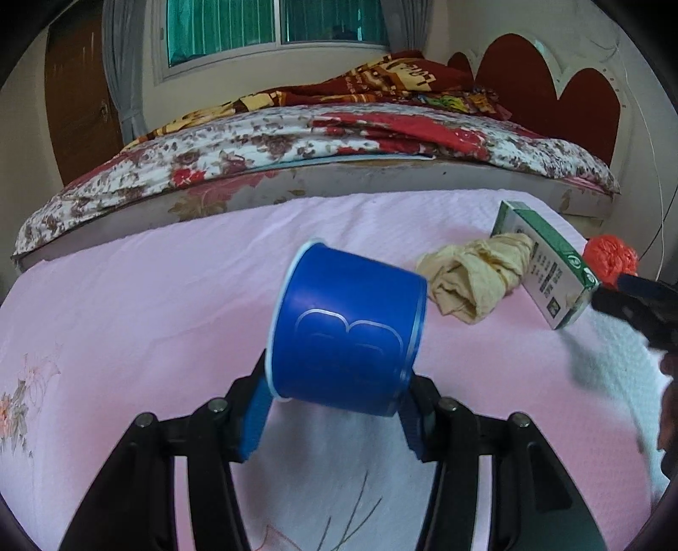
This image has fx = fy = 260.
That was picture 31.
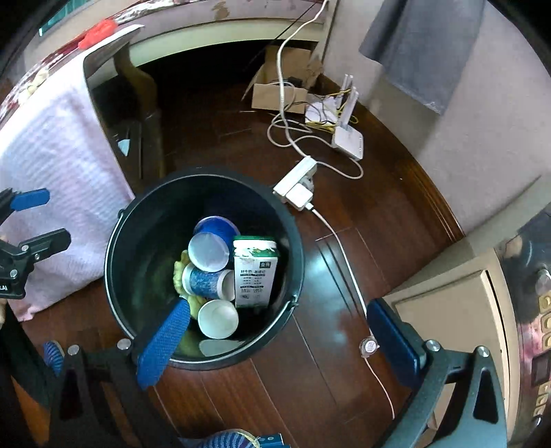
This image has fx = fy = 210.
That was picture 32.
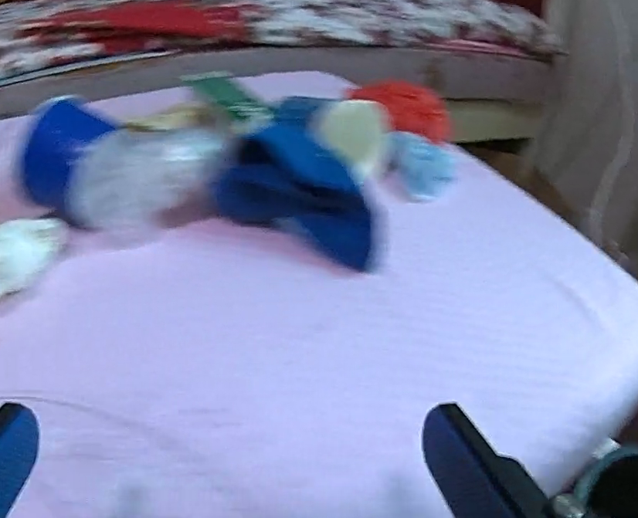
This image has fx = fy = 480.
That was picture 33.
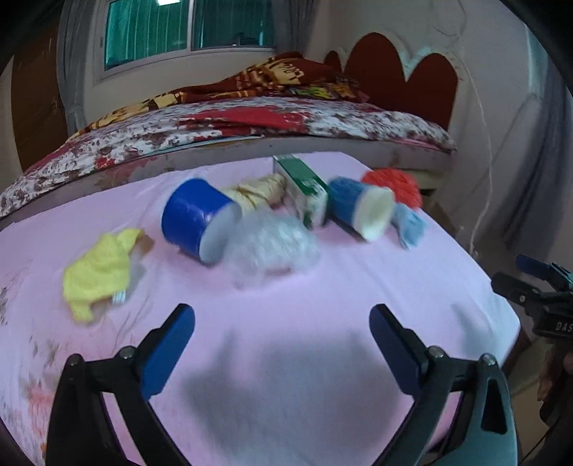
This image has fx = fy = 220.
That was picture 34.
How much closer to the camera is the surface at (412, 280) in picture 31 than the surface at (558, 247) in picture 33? 0.229 metres
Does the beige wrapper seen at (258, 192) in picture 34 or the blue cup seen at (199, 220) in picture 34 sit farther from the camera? the beige wrapper
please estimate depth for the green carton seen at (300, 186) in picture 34 0.256 metres
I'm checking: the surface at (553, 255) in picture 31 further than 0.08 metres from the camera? yes
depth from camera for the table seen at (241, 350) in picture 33 0.226 metres
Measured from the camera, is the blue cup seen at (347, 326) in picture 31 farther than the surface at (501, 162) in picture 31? no
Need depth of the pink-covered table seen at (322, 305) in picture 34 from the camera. 0.196 metres
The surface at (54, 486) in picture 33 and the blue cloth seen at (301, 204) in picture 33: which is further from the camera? the blue cloth seen at (301, 204) in picture 33
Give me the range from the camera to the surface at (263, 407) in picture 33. 0.202 metres
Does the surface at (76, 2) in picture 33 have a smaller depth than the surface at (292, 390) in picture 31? no
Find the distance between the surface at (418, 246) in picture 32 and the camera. 0.531 metres
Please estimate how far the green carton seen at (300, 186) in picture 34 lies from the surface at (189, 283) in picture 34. 0.166 metres
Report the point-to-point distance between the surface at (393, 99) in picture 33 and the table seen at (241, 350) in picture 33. 0.291 metres
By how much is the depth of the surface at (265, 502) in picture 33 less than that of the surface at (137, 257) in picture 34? 0.064 metres
